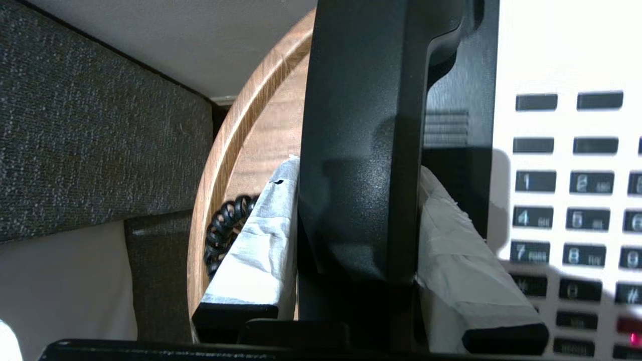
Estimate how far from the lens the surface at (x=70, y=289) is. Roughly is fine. 17 inches
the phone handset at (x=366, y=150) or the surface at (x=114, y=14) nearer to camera the phone handset at (x=366, y=150)
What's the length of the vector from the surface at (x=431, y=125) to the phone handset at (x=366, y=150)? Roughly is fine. 3 inches
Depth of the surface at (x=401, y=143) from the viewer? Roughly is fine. 3 inches
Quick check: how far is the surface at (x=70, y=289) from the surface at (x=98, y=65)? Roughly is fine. 12 inches
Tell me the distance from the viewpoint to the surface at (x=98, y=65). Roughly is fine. 18 inches
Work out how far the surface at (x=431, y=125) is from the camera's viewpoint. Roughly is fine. 6 inches
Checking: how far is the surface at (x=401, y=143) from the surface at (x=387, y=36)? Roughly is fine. 1 inch
